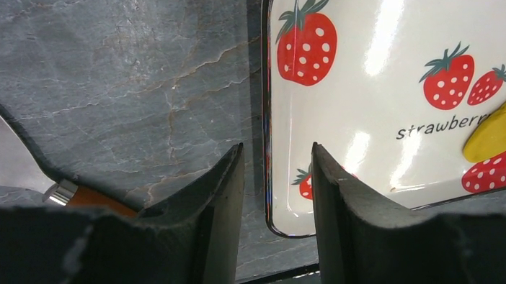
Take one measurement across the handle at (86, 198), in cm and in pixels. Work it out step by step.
Real size: about 6.1 cm
Edges: (49, 189), (133, 209)
Apparent size = sqrt((133 - 49)^2 + (209 - 189)^2) = 86 px
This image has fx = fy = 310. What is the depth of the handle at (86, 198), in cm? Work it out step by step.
Distance from the camera = focal length * real size / apparent size = 310 * 6.1 / 86 = 22.0 cm
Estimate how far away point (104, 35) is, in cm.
17.0
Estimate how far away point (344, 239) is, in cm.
7.3
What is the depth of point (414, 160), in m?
0.304
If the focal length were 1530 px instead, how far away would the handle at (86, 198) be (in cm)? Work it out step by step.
Distance from the camera = focal length * real size / apparent size = 1530 * 6.1 / 86 = 108.5 cm
